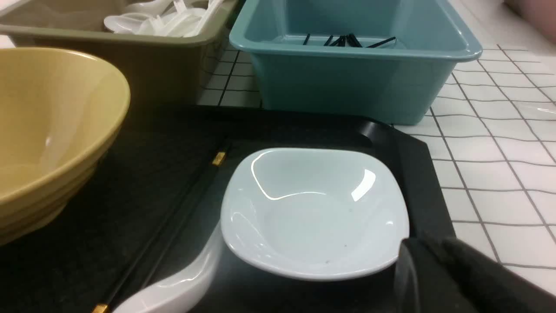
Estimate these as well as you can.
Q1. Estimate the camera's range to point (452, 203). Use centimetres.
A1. I'd estimate 33.3 centimetres.

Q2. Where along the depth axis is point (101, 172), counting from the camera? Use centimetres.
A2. The camera is 35.7 centimetres from point (101, 172).

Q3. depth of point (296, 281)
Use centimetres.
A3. Somewhere near 26.8 centimetres.

